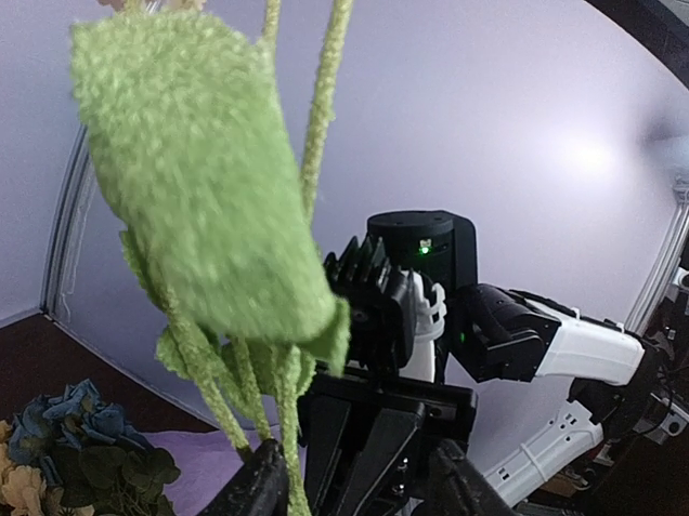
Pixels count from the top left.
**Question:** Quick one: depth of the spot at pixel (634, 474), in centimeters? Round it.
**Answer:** 92 centimeters.

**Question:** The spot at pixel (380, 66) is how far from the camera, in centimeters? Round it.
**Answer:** 49 centimeters.

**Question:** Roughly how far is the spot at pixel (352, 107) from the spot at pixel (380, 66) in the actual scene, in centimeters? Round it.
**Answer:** 8 centimeters.

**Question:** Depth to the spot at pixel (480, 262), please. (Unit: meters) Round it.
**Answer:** 0.53 meters.

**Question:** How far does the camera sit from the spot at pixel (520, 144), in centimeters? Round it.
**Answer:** 50 centimeters.

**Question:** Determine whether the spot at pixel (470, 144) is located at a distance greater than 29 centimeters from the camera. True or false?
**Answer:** True.

